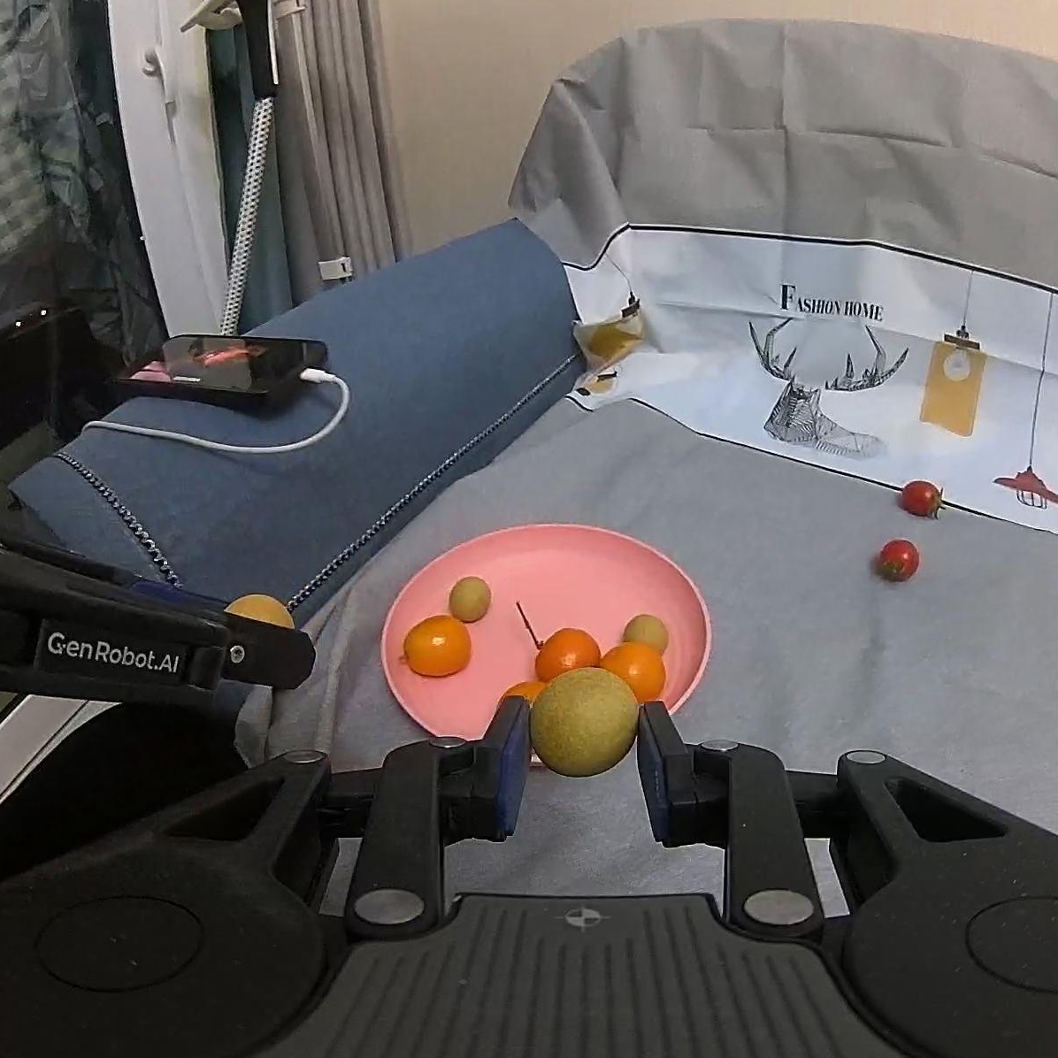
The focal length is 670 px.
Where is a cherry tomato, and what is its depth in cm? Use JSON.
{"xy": [899, 560], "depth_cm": 44.9}
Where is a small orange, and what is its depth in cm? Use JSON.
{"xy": [647, 663], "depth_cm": 36.4}
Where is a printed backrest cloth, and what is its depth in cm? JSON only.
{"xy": [1016, 280], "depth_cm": 53.9}
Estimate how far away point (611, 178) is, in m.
0.668
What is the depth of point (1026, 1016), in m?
0.035
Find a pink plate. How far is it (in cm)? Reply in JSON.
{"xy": [589, 579], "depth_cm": 45.4}
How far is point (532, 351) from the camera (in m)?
0.626
